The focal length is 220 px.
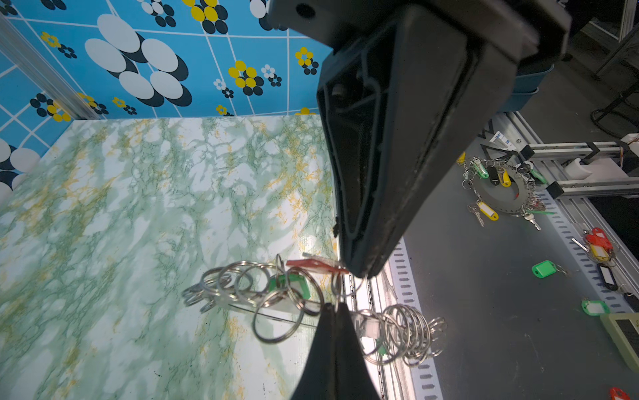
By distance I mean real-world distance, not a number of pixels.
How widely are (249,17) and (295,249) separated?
0.512 m

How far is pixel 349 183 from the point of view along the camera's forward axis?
0.316ft

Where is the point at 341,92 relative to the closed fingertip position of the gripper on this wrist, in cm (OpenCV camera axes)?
(0.4, -8.7, 0.0)

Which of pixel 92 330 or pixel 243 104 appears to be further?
pixel 243 104

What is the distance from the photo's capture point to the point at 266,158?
56.5 centimetres

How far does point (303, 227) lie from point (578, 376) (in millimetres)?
491

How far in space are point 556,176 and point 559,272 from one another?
0.854 ft

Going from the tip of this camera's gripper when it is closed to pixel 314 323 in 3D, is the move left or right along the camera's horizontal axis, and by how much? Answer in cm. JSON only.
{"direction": "left", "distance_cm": 3.1}

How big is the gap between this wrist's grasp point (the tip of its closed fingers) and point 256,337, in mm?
337

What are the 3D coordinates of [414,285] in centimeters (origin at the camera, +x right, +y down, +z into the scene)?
(14.8, 16.9, 40.7)

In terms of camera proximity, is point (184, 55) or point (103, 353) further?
point (184, 55)

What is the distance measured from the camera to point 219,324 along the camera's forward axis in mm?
364

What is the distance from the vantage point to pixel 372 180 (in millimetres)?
76

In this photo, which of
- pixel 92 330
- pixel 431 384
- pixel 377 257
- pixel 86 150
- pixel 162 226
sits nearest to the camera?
pixel 377 257

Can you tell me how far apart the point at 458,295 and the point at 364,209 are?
421 millimetres

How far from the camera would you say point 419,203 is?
75 mm

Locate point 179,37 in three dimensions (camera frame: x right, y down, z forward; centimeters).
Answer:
(-38.0, -34.0, 54.6)

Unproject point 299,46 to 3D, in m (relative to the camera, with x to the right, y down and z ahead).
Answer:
(-0.088, -0.341, 0.583)

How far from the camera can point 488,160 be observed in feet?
1.858

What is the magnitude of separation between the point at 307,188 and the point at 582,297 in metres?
0.552

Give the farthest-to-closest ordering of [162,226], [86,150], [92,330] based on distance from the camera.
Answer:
[86,150], [162,226], [92,330]

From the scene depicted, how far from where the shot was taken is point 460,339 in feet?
1.190

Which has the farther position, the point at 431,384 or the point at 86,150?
the point at 86,150

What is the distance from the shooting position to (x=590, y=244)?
1.470 feet

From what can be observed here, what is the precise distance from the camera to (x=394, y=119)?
0.200 feet

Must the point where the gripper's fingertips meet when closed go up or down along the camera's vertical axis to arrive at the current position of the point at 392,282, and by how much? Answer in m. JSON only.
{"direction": "down", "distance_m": 0.114}

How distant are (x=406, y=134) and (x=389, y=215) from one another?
0.081 feet
